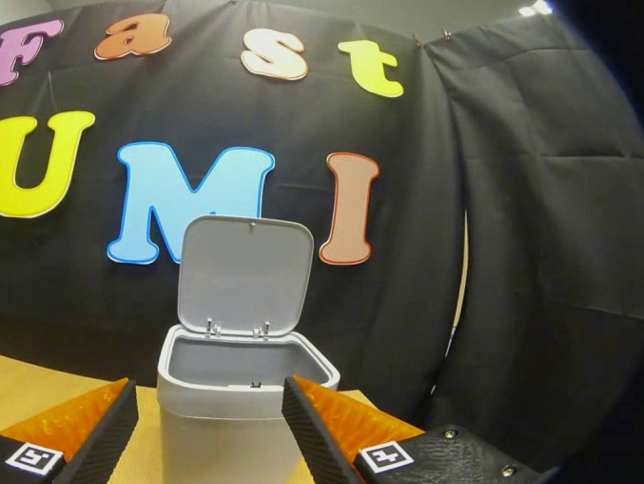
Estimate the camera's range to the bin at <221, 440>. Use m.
Somewhere near 0.253 metres.
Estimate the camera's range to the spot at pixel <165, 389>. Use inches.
Estimated at 9.1 inches.
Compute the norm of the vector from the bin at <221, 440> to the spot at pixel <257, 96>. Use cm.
That's roughly 75.4 centimetres.
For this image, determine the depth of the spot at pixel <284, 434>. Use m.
0.283 metres or so.
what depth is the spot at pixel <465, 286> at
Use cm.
Close to 78.3 centimetres.
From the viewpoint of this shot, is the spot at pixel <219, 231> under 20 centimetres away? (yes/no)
No
